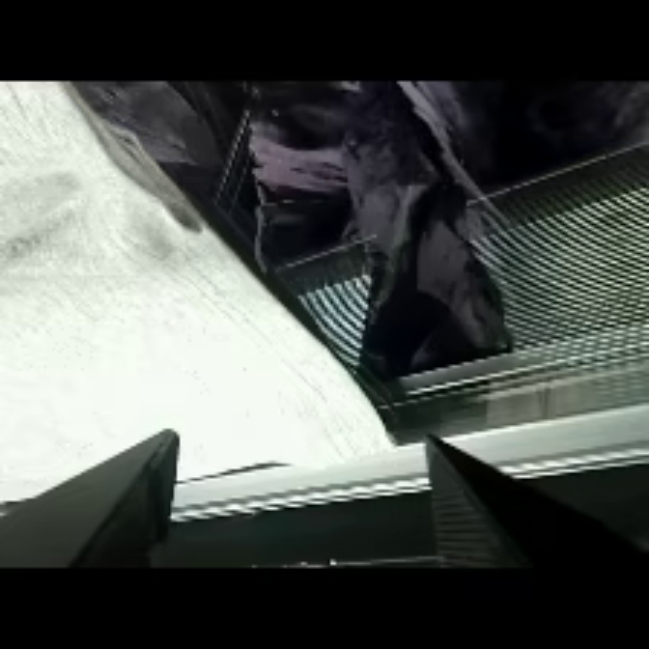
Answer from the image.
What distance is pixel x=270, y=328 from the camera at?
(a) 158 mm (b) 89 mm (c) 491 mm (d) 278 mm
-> d
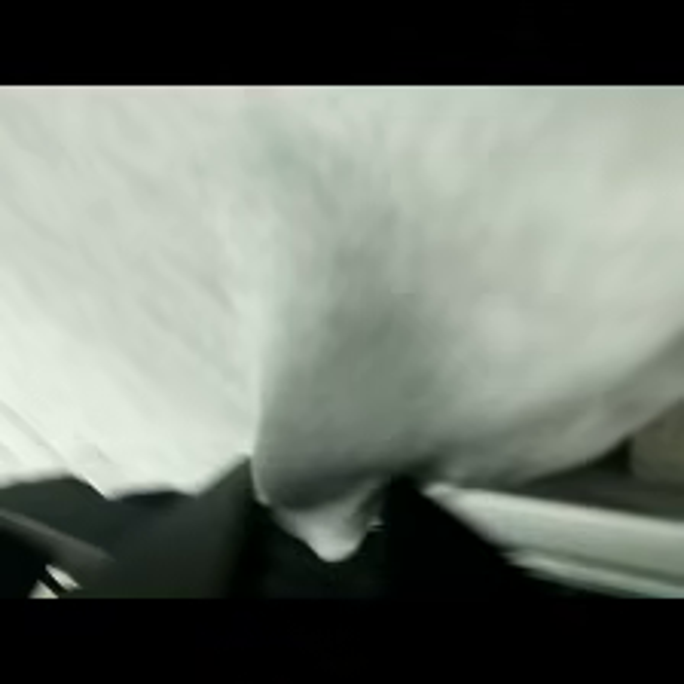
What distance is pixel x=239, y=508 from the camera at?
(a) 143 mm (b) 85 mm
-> a
